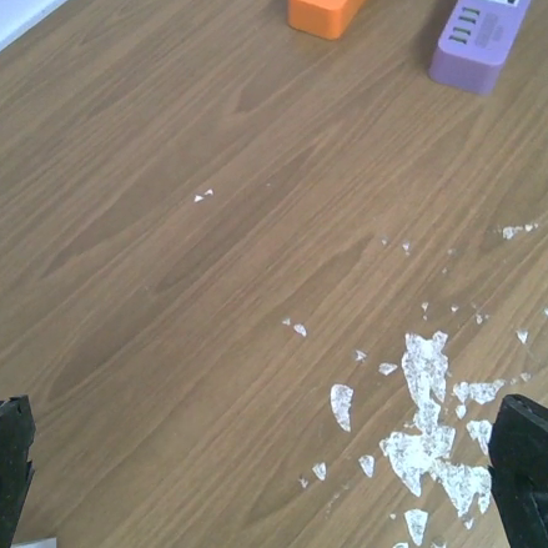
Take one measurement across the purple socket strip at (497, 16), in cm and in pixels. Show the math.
Real size: about 4.9 cm
Opposite edges: (458, 0), (519, 26)
Size in pixels = sqrt((519 - 458)^2 + (26 - 0)^2) = 66 px
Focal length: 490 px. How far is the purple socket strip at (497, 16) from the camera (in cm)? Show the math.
Distance from the camera = focal length * real size / size in pixels = 490 * 4.9 / 66 = 36.4 cm
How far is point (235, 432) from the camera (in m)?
0.295
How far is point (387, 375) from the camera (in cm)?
29.8
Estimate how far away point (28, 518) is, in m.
0.289
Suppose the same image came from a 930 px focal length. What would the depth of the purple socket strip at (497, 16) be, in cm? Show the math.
Distance from the camera = focal length * real size / size in pixels = 930 * 4.9 / 66 = 69.0 cm
